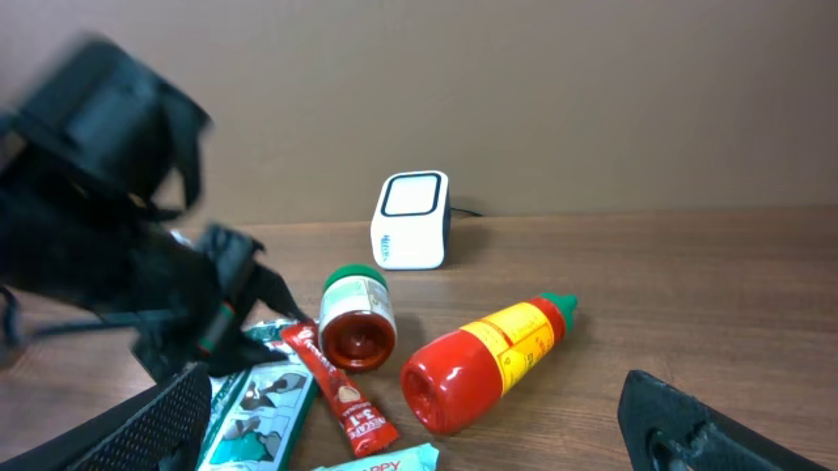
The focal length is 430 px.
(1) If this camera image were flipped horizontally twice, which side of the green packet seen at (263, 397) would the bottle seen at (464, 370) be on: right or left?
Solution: Right
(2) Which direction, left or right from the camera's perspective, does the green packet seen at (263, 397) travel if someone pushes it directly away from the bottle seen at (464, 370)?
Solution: Left
